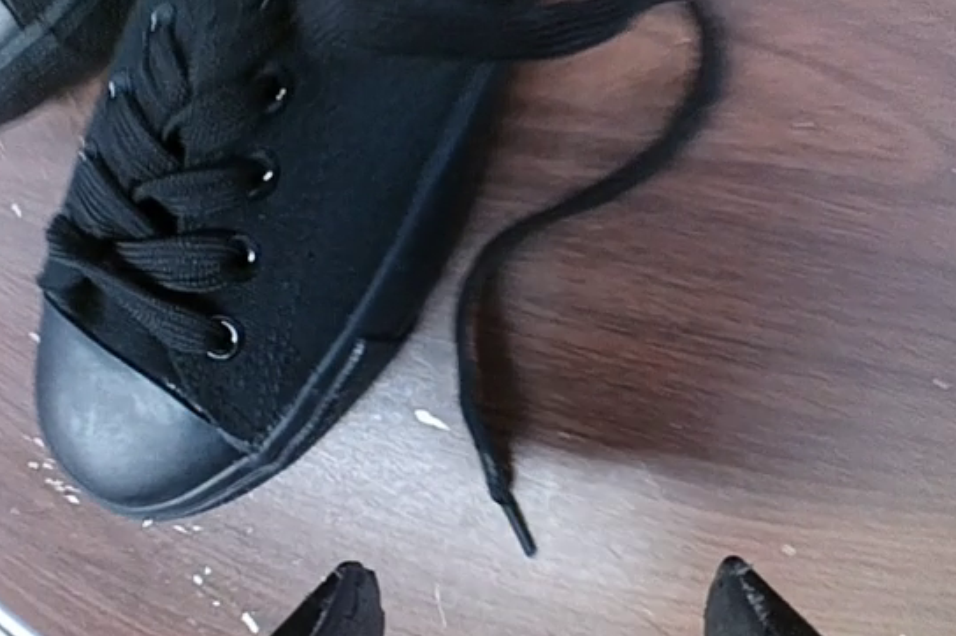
Operator: State whether the fingertips appear to the right or left of the shoe at (259,225) in the image.
Robot: Right.
Operator: What's the sideways direction that gets the gripper in line with the black toe cap at (118,431)?
Robot: Left.
Operator: To bring the black toe cap at (118,431) over to the shoe at (259,225), does the robot need to move it down or up in the image?
Robot: Up.
